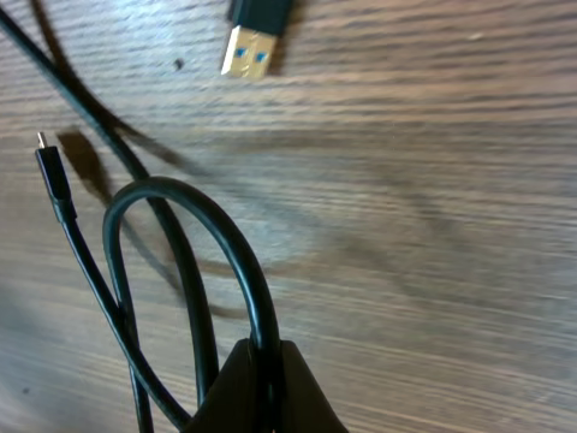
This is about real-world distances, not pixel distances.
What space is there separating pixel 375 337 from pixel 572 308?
2.40 inches

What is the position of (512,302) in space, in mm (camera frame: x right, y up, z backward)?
(69, -26, -123)

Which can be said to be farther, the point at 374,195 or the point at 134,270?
the point at 134,270

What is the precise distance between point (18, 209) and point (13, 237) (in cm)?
2.1

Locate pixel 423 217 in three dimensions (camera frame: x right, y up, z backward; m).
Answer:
(0.040, 0.000, -0.119)

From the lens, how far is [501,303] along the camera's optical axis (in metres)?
0.124

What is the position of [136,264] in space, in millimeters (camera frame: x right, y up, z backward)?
(-68, -21, -170)

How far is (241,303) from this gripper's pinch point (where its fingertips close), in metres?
0.068

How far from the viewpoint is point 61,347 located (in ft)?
0.744

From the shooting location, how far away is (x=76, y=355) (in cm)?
22.6

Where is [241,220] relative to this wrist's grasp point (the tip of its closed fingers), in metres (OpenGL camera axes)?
(-0.012, 0.033, -0.047)

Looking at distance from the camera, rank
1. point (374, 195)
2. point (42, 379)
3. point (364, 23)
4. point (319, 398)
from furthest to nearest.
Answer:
1. point (42, 379)
2. point (374, 195)
3. point (364, 23)
4. point (319, 398)

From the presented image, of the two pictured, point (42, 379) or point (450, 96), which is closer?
point (450, 96)

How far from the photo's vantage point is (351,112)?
0.367 feet

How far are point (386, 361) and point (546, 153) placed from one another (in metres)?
0.091

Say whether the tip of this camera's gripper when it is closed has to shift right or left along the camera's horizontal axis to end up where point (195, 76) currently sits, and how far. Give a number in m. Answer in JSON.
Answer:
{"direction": "left", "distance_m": 0.024}

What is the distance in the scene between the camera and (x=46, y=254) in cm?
18.9

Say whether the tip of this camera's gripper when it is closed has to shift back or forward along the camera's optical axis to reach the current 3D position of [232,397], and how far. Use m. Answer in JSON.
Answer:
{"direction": "back", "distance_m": 0.031}

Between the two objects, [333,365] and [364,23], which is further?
[333,365]

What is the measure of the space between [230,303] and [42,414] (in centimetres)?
23.2

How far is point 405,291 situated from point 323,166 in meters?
0.051

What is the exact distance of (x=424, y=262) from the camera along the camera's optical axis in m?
0.126

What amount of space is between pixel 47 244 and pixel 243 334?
0.107 meters

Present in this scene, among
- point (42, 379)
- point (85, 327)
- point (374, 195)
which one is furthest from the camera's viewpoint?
point (42, 379)

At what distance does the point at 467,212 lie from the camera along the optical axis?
0.375ft

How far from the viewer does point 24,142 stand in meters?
0.158

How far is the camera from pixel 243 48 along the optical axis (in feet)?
0.351
